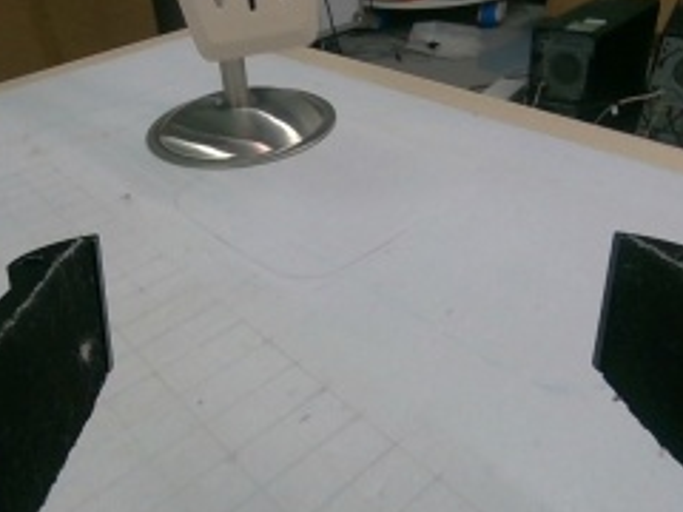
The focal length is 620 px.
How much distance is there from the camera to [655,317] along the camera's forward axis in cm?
9.1

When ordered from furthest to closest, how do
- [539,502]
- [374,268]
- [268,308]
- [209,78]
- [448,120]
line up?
[209,78], [448,120], [374,268], [268,308], [539,502]

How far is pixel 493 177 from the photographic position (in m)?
0.39

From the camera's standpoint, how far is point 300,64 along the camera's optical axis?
59.4cm

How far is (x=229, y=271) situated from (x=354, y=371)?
3.82 inches

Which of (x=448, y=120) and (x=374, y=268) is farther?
(x=448, y=120)

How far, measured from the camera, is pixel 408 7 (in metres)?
2.77

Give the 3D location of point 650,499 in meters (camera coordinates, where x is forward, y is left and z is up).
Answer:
(0.210, -0.099, -0.079)

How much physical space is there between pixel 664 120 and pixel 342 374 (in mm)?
1654

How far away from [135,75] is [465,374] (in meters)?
0.49

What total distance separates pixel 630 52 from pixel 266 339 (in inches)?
67.71

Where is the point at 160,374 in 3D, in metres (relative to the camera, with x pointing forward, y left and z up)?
(0.263, 0.078, -0.051)

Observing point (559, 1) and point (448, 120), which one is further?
point (559, 1)

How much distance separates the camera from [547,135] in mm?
437

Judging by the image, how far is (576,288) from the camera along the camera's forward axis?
0.977ft

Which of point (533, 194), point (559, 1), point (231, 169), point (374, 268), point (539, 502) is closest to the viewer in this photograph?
point (539, 502)

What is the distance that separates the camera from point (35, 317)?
0.239 ft

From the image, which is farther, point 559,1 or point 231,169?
point 559,1

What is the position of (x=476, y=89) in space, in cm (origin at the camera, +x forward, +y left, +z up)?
(227.0, -48.2, 60.2)

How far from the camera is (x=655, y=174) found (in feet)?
1.25

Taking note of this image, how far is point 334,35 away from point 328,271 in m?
2.49

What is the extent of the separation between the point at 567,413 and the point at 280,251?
164 millimetres

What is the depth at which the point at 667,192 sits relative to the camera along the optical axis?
364 millimetres
